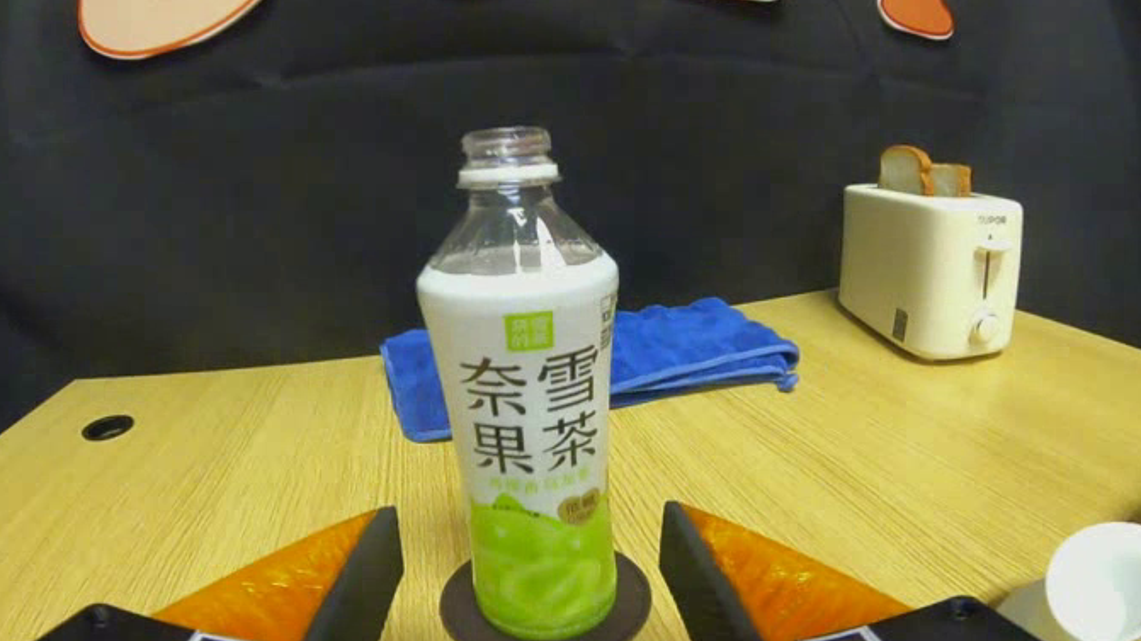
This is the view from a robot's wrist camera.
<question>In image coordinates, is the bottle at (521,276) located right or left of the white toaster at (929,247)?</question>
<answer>Left</answer>
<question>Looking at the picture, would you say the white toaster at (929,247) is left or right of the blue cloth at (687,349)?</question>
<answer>Right</answer>
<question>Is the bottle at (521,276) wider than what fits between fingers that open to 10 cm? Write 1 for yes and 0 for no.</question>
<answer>0</answer>
